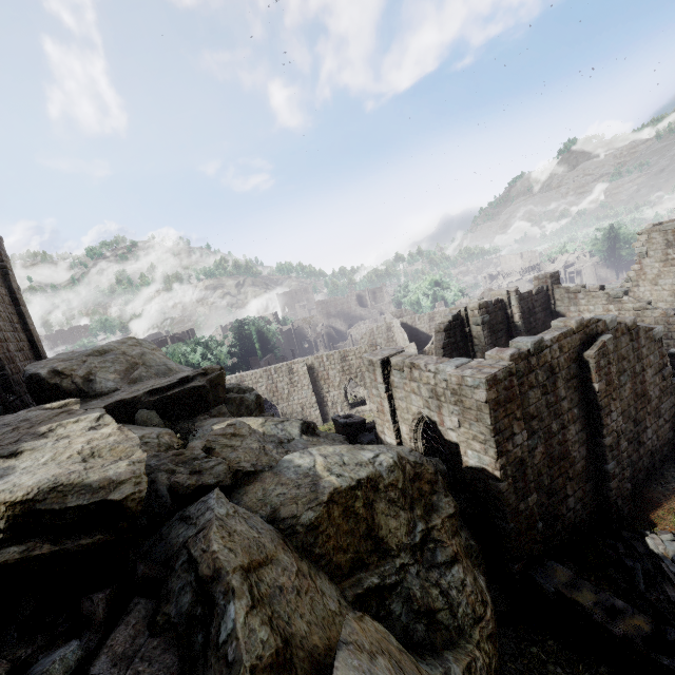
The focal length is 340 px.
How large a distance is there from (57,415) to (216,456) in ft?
10.7

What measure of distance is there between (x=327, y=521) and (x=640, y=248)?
1202 inches

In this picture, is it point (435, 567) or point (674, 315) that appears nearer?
point (435, 567)

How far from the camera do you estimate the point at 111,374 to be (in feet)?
43.2

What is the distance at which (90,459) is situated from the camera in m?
4.88

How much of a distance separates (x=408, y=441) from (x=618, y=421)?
7274 mm

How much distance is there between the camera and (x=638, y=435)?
13.4 meters

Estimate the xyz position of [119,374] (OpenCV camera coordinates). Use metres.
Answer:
(-8.80, 1.51, 13.64)

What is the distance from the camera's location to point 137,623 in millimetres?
3658

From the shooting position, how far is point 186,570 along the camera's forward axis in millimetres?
3988

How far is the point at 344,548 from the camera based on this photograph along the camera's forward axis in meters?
5.82

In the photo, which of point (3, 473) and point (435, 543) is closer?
point (3, 473)

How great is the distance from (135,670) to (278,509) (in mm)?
2941

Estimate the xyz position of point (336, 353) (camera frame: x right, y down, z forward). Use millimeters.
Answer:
(-48, 1491, 30781)

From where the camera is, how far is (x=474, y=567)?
7918mm

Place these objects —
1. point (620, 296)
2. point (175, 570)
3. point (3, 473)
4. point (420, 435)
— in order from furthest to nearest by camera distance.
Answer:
point (620, 296), point (420, 435), point (3, 473), point (175, 570)

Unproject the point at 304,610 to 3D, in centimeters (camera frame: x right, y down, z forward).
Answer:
(-41, 338, 418)

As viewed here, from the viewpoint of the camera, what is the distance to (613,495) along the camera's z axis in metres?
11.9

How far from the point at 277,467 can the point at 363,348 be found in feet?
77.4

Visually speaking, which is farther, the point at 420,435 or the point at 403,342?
the point at 403,342

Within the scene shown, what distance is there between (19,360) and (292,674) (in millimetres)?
18843

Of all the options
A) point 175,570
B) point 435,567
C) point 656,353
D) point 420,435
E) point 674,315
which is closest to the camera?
point 175,570

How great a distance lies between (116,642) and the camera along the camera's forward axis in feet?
11.3
